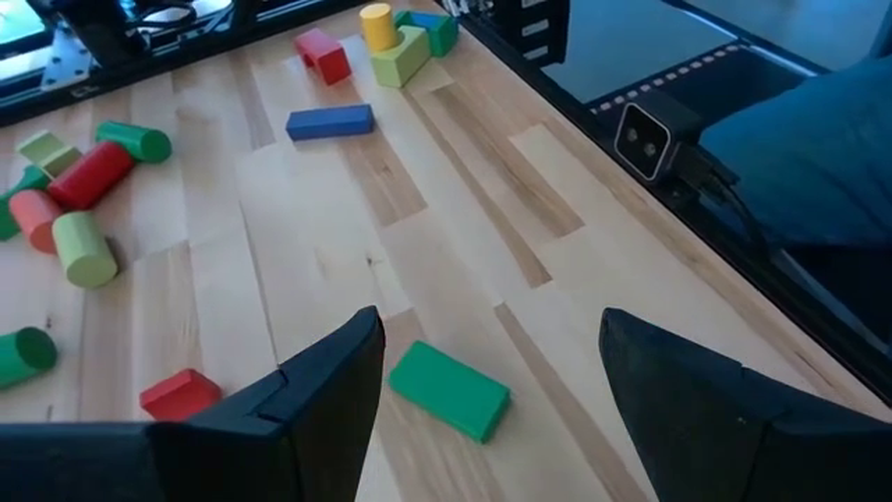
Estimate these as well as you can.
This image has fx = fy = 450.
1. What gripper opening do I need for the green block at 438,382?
approx. 30 mm
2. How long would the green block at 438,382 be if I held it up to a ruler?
approx. 62 mm
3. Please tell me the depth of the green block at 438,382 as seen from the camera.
approx. 240 mm
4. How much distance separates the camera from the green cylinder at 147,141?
approx. 396 mm
